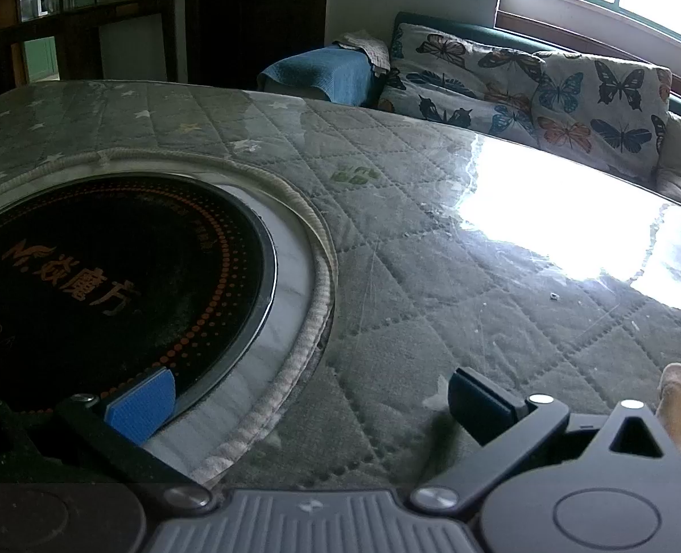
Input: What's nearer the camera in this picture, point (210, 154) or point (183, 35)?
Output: point (210, 154)
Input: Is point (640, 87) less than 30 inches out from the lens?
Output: no
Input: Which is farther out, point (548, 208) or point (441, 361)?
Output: point (548, 208)
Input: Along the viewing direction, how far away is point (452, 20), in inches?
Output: ~61.2 inches
